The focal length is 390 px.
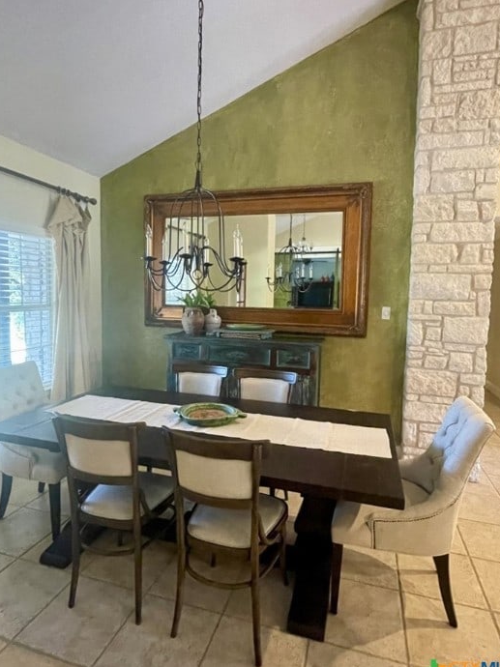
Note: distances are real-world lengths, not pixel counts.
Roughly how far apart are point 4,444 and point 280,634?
1819 millimetres

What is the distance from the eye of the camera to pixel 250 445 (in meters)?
1.41

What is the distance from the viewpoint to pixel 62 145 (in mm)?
3342

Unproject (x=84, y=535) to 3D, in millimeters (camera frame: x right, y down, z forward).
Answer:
(-947, 1153, 2260)

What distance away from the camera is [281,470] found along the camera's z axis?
1637 millimetres

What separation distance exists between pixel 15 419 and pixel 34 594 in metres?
0.88

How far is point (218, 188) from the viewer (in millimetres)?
3831

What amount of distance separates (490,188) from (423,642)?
2.88 meters

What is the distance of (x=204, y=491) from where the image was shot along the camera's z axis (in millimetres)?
1547

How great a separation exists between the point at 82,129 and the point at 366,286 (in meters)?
2.82

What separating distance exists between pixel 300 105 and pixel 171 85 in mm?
1164

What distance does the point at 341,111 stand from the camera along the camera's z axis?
3415 millimetres

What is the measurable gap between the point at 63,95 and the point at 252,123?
5.41 feet

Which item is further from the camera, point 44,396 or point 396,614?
point 44,396

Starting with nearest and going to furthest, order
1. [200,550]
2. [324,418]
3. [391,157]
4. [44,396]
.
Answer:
[200,550] → [324,418] → [44,396] → [391,157]

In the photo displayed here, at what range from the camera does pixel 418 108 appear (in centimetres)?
306

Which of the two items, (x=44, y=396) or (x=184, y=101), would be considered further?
(x=184, y=101)

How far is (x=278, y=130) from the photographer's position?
3595 millimetres

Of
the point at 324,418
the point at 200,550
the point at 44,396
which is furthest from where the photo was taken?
the point at 44,396

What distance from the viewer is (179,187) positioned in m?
3.97

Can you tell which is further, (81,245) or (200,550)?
(81,245)

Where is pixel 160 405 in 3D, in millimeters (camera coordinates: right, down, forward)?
(-563, 450, 2447)

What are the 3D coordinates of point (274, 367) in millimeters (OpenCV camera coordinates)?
(213, 299, 3423)
